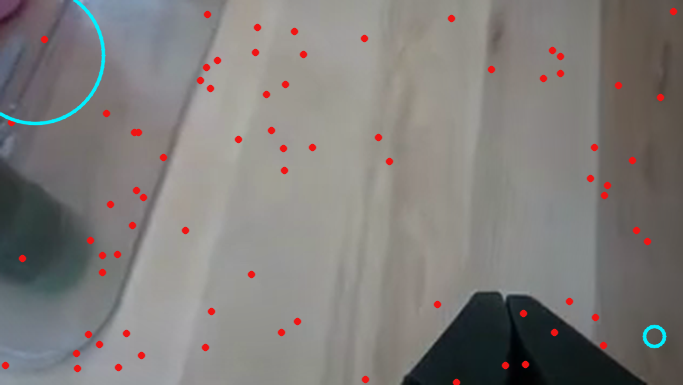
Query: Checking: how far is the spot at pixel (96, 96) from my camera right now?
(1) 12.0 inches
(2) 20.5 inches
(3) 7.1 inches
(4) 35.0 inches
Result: 1
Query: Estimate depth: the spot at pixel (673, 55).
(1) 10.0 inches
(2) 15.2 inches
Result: 1
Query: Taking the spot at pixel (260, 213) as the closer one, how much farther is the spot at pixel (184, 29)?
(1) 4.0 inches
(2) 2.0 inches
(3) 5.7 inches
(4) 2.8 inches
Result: 2
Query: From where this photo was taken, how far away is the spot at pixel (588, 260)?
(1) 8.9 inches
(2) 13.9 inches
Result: 1
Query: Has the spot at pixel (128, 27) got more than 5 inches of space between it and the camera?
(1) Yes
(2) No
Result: 1
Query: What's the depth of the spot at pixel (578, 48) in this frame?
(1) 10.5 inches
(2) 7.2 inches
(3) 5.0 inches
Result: 1
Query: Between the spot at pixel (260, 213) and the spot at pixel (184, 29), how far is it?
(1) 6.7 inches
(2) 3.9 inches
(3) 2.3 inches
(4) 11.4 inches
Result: 2
